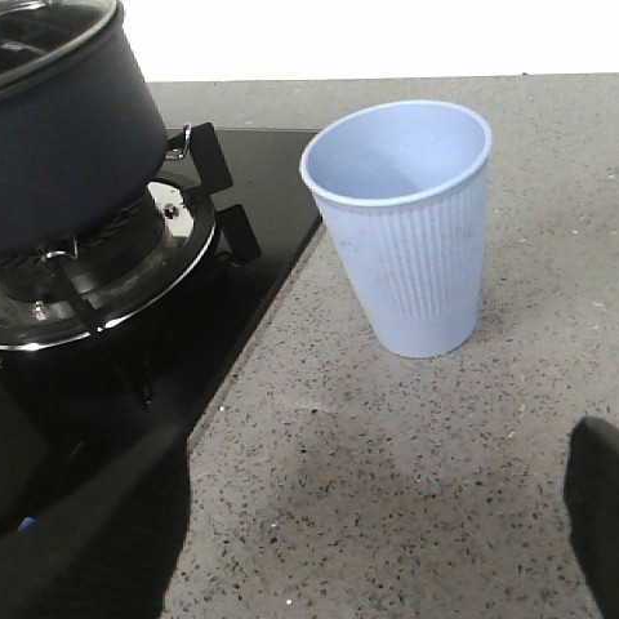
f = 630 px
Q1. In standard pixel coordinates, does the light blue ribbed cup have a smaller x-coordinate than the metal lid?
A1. No

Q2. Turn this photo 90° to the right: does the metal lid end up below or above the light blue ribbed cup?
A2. Above

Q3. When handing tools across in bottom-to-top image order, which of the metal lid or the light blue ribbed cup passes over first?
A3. The light blue ribbed cup

